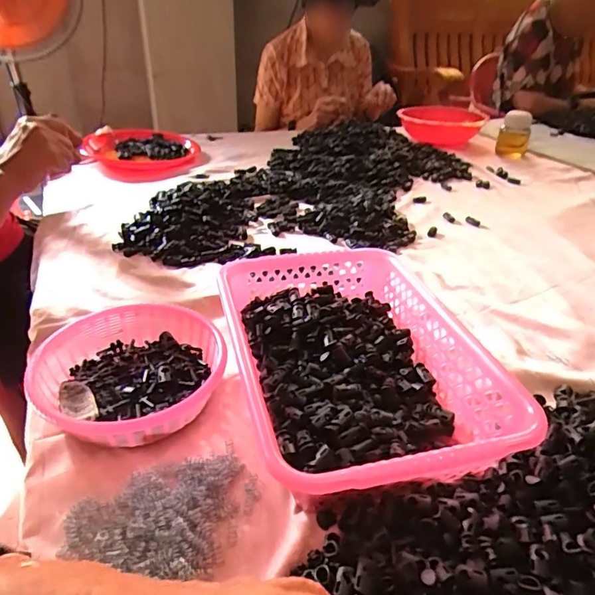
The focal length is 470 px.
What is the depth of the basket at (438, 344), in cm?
44.7
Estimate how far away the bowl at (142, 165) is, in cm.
104.5
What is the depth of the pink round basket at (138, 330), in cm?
44.1
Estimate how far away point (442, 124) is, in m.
1.323
